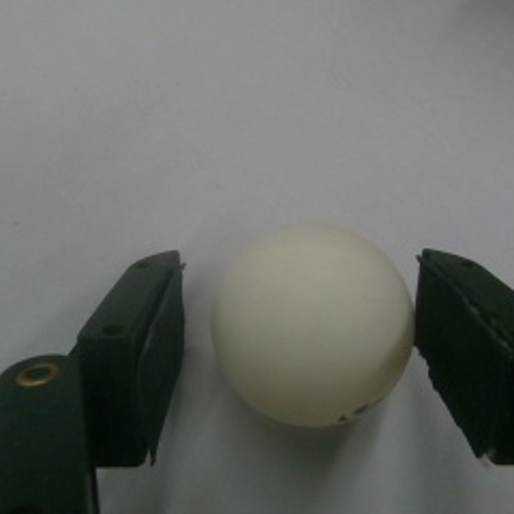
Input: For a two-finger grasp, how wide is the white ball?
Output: Roughly 1.5 inches.
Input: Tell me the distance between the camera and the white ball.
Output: Roughly 3.3 inches.
